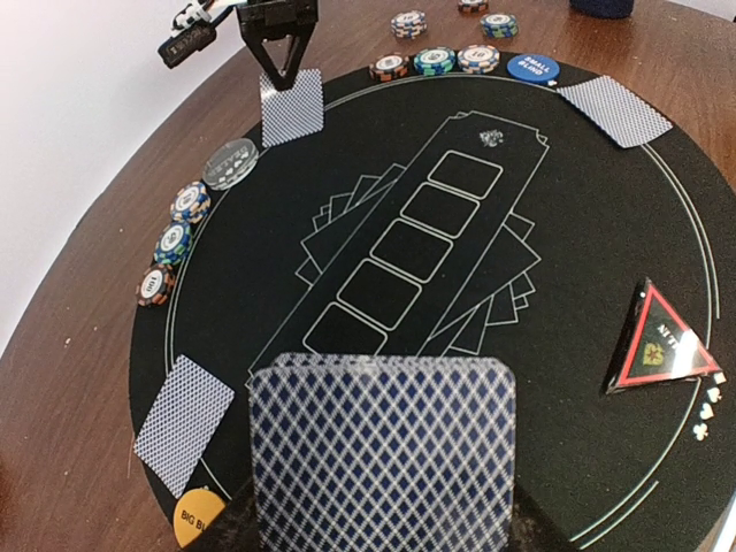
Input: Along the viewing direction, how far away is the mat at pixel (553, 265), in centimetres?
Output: 21.0 cm.
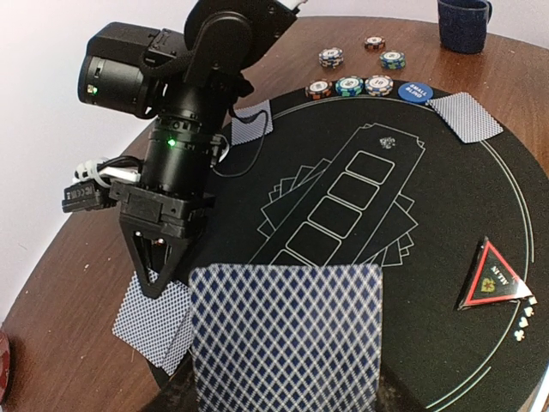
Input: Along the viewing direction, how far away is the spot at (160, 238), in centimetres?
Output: 21.0 cm.
